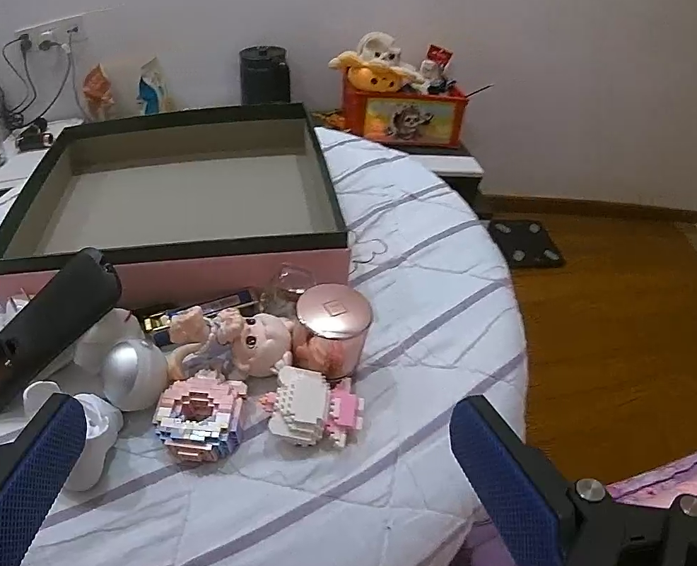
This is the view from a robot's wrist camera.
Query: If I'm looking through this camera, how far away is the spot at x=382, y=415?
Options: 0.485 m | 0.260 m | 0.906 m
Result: 0.260 m
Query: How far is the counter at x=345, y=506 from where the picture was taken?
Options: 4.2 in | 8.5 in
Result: 8.5 in
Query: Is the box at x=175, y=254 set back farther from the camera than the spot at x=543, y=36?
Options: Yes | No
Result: No
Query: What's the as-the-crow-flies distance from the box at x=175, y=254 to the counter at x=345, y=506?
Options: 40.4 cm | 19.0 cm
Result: 19.0 cm
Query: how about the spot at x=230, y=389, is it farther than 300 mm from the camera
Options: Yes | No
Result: No
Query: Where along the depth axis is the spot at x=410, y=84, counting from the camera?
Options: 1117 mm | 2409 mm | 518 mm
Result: 1117 mm
